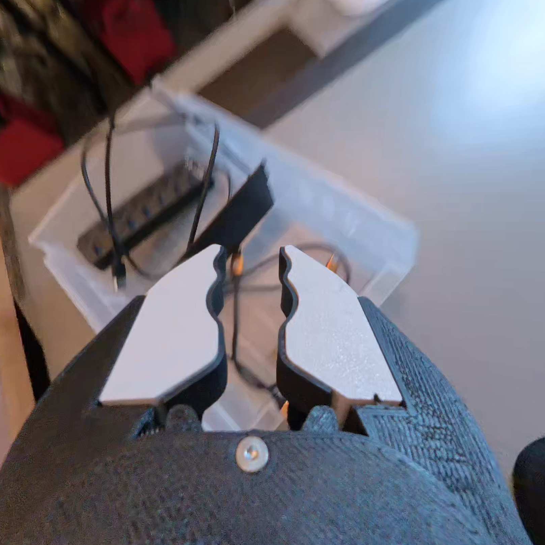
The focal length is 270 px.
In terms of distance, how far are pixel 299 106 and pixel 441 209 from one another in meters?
0.205

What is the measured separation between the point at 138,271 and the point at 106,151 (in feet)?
0.440

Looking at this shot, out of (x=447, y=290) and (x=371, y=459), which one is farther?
(x=447, y=290)

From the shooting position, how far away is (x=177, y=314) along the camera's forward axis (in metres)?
0.084

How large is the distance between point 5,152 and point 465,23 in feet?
6.447

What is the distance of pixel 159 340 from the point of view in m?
0.075

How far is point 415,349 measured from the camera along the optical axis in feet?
0.259

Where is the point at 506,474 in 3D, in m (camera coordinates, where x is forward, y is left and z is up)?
(0.228, -0.178, -0.155)

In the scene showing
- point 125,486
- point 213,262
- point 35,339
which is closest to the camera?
point 125,486

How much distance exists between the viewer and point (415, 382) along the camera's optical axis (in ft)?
0.231

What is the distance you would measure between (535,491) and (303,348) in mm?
258

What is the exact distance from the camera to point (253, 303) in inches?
11.74

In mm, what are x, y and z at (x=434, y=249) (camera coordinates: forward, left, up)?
(271, -151, 22)

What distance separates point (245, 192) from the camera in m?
0.249

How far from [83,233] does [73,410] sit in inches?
11.53

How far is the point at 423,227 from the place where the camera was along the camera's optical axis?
10.89 inches

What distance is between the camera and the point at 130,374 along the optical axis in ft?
0.216

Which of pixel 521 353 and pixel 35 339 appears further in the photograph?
pixel 35 339

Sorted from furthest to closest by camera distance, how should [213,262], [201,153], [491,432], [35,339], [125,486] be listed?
[35,339], [201,153], [491,432], [213,262], [125,486]

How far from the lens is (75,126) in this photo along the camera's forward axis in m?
1.506

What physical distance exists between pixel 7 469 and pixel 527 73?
447 mm

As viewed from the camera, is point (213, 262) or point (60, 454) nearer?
point (60, 454)

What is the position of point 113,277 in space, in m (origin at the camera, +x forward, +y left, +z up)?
(0.279, 0.172, -0.004)
